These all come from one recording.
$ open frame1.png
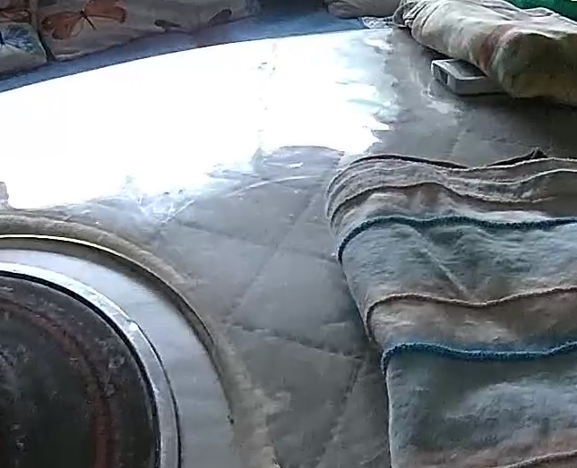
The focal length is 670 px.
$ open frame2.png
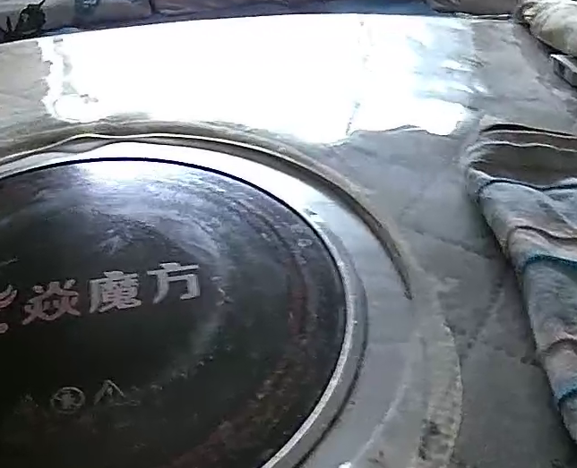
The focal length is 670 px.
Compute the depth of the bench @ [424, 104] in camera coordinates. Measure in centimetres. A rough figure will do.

43 cm

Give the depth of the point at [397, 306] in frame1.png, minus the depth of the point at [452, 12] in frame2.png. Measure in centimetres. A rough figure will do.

-162 cm

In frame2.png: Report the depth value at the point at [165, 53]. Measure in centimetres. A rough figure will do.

48 cm

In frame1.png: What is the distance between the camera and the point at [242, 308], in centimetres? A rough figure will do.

26 cm

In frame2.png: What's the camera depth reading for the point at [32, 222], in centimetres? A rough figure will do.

31 cm

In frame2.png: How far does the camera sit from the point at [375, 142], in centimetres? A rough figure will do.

38 cm

